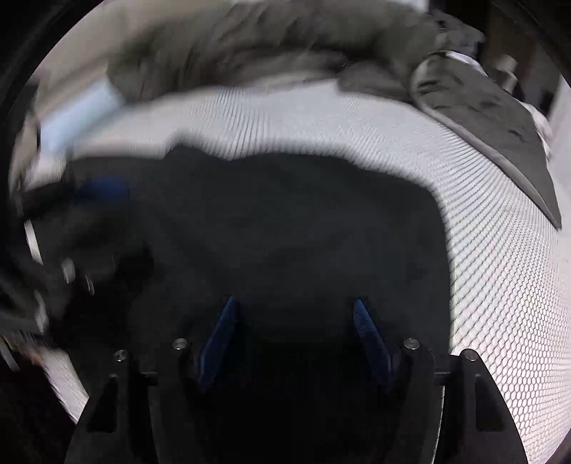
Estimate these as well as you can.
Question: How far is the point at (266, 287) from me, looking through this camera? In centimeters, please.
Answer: 12.6 cm.

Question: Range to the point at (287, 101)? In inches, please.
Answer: 15.9 in.

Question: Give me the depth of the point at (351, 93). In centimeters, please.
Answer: 42.9 cm.

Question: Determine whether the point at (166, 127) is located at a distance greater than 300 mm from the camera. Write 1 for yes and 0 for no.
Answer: 1

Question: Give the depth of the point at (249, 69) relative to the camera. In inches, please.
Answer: 17.7 in.

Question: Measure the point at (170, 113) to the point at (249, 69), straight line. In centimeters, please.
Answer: 23.7 cm.

